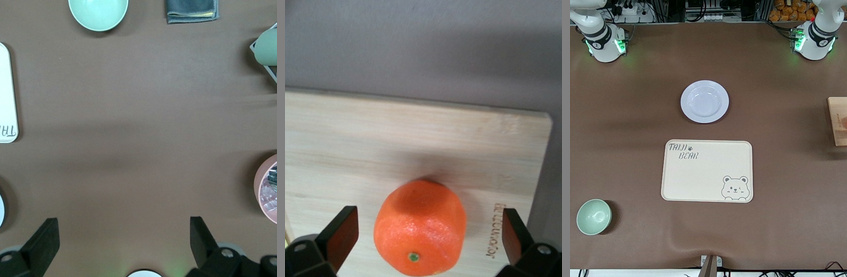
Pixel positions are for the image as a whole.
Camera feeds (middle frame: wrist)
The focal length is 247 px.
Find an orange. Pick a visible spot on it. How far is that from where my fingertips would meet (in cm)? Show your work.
Where the fingertips would meet: pixel (430, 221), depth ≈ 16.4 cm
Orange: pixel (421, 226), depth ≈ 17.3 cm
Ahead = object depth − fingertip depth = 17.3 − 16.4 = 0.9 cm
Right of the fingertips ≈ -0.7 cm
Down from the fingertips ≈ 0.7 cm
Distance = √(ahead² + right² + down²) = √(0.9² + (-0.7)² + 0.7²) = 1.3 cm
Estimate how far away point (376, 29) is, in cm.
18.7
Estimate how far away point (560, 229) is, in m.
0.24
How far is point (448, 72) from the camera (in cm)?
19.3
